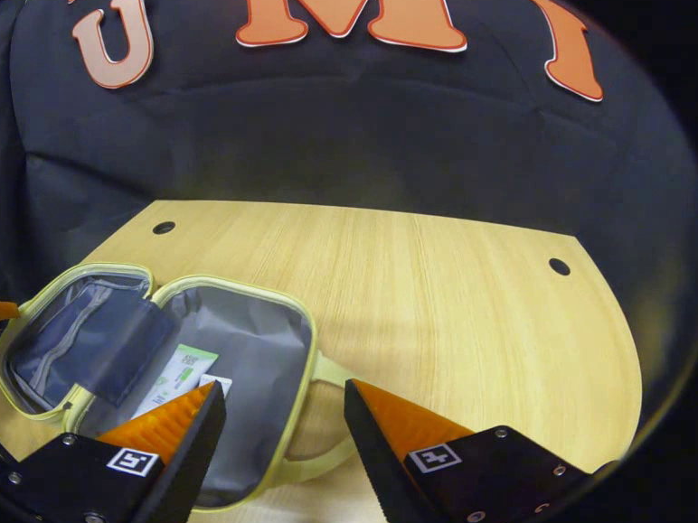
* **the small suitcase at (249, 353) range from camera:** 0.313 metres
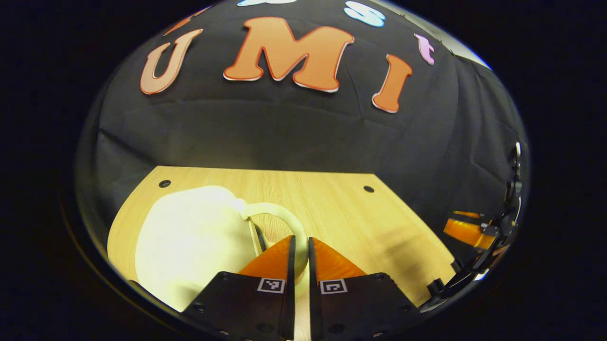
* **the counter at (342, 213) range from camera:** 0.456 metres
